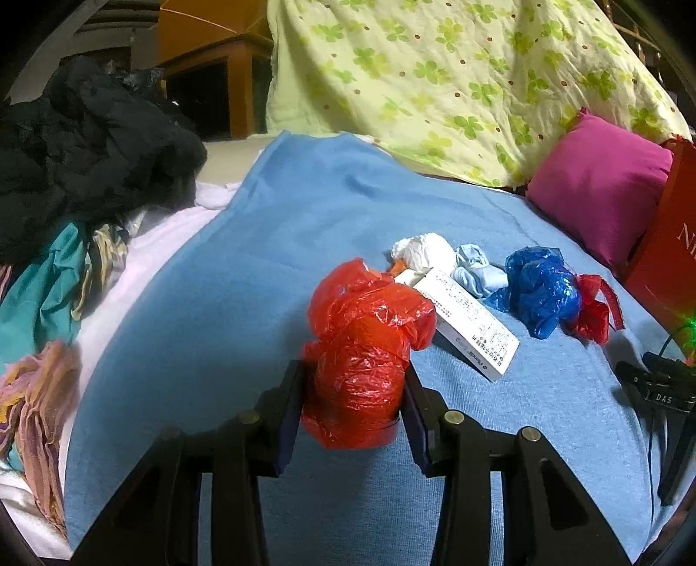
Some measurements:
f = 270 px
Query: Say the depth of the point at <466, 442>. Report lengths in centimetres. Roughly is fine. Just the number.
Result: 6
Query: Measure how far the point at <365, 517> and the point at <466, 442> are from each other. Report lengths in centimetres. Roughly is fine. Just the number.
Result: 10
Query: Not the pixel distance, the real one: how far is the point at <427, 516> from the point at <360, 168>? Report lengths in centimetres. Roughly is fine. Just the number.
Result: 55
Query: distance camera the point at <365, 72>
Report lengths in centimetres. Roughly is fine. Just the number.
Result: 62
Query: does the point at <322, 203> sit closer to the lens than the point at <443, 130> does
Reply YES or NO.
Result: YES
Query: From where the camera sits, does the point at <360, 168> lie nearer than the point at <365, 517>? Reply YES or NO.
Result: NO
Query: What's the camera depth reading for the point at <427, 516>? Report lengths in centimetres. Roughly is fine. Just the number.
Result: 11
Query: Estimate the distance that separates the point at <365, 72> and the point at <322, 203>. Report lengths in centimetres. Roughly is fine. Just the number.
Result: 61
